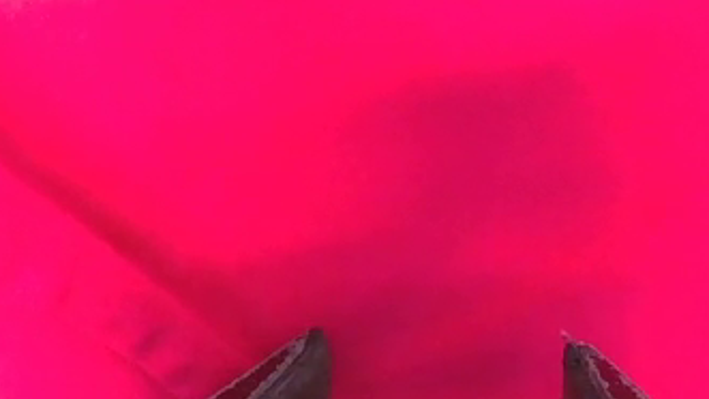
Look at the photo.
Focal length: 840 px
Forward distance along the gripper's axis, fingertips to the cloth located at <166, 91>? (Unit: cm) approximately 2.3 centimeters
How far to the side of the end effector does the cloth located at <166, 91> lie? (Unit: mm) 43 millimeters to the left
